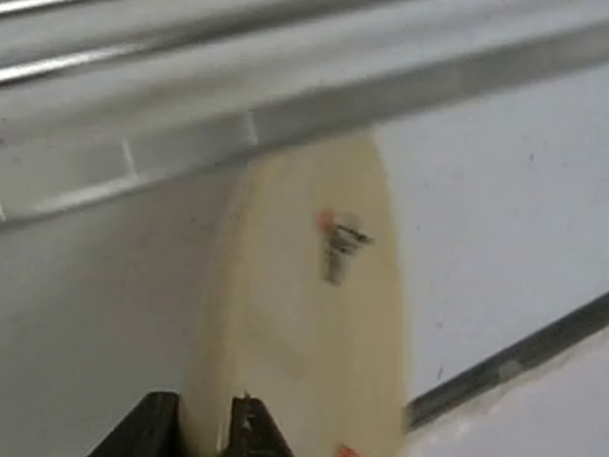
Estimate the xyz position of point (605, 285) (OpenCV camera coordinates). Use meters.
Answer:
(0.112, 0.022, 0.317)

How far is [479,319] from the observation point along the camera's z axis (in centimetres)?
28.9

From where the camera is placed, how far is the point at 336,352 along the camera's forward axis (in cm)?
21.4

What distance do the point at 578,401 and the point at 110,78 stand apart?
0.225 metres

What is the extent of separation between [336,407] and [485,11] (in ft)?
0.394

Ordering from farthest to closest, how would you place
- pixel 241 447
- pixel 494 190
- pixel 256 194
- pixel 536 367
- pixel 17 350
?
pixel 536 367, pixel 494 190, pixel 17 350, pixel 256 194, pixel 241 447

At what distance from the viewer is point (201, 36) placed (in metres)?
0.201

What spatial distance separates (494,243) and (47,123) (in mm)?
153

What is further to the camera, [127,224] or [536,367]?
[536,367]

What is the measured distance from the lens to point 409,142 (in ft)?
0.814

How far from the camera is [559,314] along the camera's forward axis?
0.310 metres

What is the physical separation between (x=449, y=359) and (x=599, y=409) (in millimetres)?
88

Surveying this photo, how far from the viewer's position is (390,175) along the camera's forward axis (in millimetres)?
249

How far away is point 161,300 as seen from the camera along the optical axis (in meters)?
0.221

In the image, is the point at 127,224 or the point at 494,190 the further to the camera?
the point at 494,190

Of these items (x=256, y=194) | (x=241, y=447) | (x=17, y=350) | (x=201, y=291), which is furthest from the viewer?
(x=201, y=291)

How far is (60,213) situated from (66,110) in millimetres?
25

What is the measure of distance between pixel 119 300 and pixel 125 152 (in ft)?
0.154

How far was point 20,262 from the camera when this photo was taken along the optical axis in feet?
0.651

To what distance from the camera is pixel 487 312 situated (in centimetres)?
29.0

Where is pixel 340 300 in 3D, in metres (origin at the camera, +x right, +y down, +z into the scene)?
(0.009, 0.019, 0.214)

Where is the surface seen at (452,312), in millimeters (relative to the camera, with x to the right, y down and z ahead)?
(49, 29, 281)

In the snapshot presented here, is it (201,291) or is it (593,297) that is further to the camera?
(593,297)
